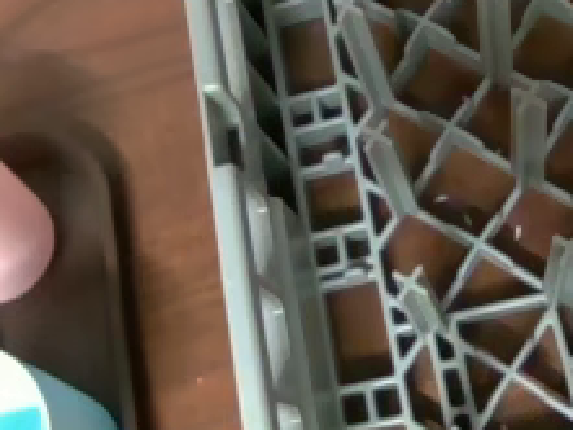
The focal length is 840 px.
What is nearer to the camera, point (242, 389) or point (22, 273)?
point (242, 389)

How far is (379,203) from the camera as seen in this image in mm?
364

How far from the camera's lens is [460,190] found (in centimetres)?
35.9

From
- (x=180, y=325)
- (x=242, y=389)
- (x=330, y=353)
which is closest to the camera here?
(x=242, y=389)

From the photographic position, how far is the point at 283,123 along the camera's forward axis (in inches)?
14.98

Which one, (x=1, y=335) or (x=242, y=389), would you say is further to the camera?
(x=1, y=335)

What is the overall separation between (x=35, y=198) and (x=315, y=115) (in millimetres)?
136

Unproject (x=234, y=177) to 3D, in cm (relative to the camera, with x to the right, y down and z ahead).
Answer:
(-1.7, -1.3, 28.8)

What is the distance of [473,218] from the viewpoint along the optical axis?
354 millimetres

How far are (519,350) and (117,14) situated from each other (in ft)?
0.883

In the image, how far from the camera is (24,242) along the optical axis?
0.377m

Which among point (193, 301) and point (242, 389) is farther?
point (193, 301)

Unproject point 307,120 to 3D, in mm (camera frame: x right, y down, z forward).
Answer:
(10, -43, 387)

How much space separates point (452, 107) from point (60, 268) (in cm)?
19.7

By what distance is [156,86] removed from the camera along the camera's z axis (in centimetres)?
42.7

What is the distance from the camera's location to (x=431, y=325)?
1.094 ft

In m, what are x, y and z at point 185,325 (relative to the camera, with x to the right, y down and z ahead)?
(-0.045, 0.050, 0.383)

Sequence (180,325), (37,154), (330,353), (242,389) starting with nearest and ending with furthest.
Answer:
(242,389)
(330,353)
(180,325)
(37,154)

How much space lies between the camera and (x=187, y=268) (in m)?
0.391

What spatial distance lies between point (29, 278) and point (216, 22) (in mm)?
158

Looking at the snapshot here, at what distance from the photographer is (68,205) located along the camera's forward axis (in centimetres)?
41.4

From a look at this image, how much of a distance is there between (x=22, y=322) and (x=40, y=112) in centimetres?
11.0

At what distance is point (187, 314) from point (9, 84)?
166mm
